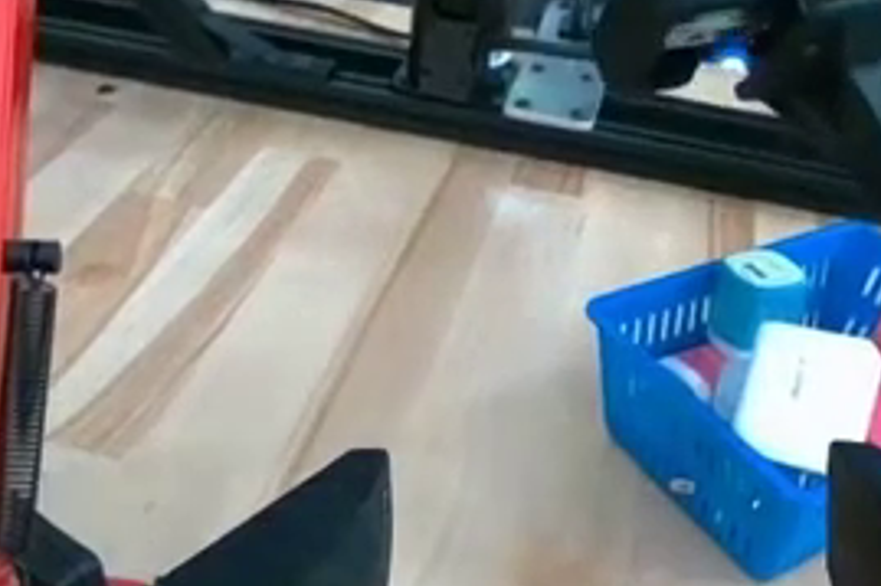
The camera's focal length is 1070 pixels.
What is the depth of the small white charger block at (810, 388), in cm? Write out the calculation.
Physical size: about 4.5 cm
Endpoints: (789, 462), (826, 333)
Size in the image = sqrt((826 - 789)^2 + (462 - 333)^2) = 134 px
Depth = focal length * physical size / size in the image = 1070 * 4.5 / 134 = 35.9 cm
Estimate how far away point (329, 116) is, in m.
0.598
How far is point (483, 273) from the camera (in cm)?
49.6
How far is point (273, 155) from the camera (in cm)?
55.9
